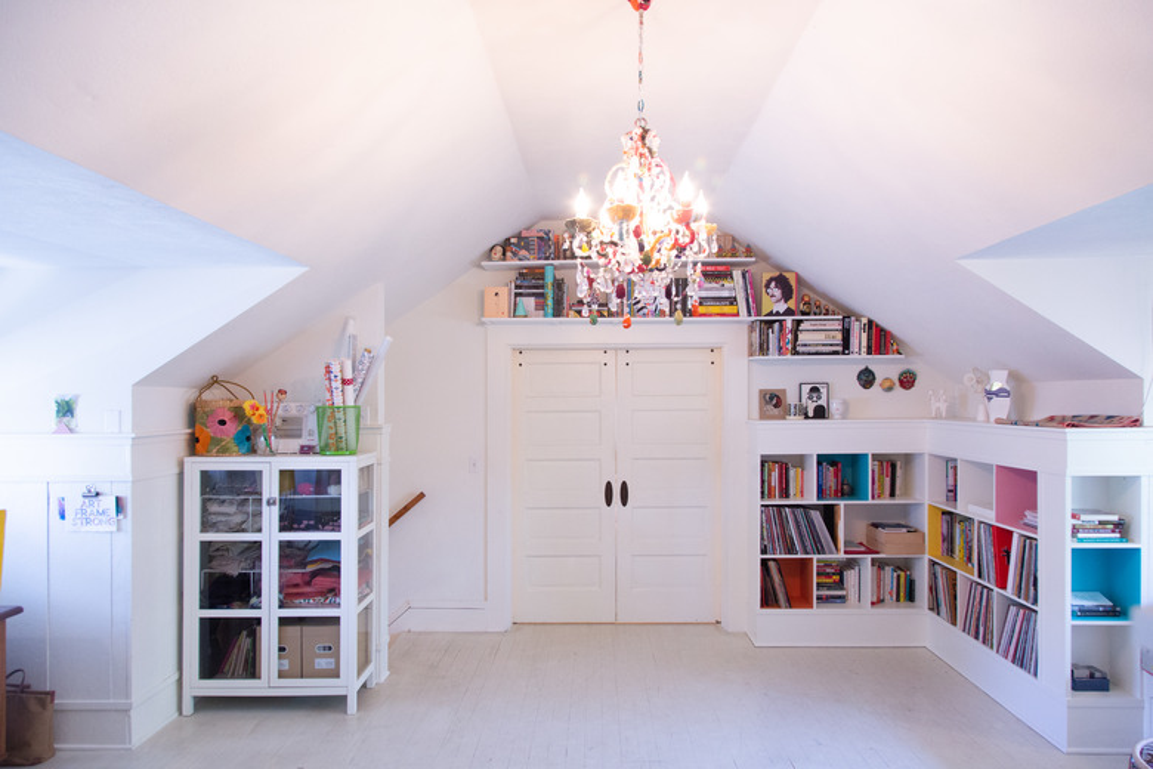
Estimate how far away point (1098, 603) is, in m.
3.172
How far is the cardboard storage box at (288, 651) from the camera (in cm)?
349.2
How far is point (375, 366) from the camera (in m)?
3.855
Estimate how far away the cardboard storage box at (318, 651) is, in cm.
350.2
